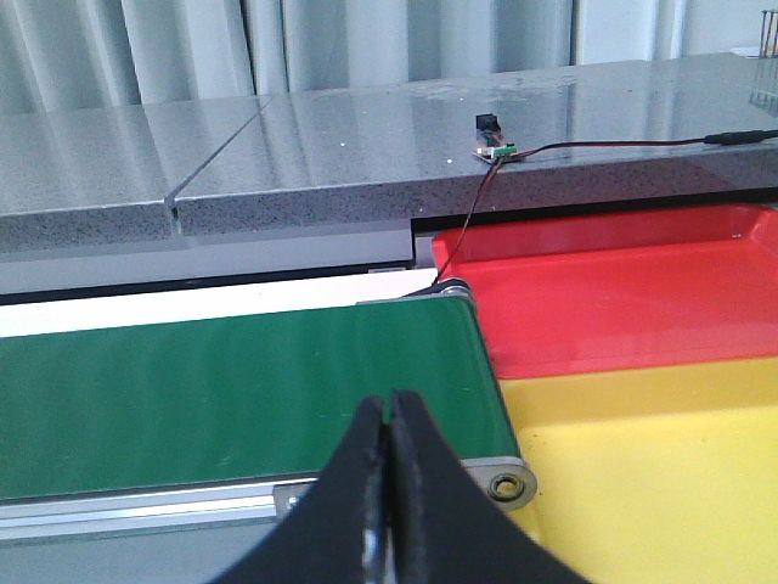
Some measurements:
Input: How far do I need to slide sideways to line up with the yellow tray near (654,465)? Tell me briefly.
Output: Just about 147 mm right.
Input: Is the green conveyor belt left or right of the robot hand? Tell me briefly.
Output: Easy: left.
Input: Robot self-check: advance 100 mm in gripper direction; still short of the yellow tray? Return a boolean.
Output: True
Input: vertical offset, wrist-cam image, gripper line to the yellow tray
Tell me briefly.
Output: That's 147 mm down, gripper frame.
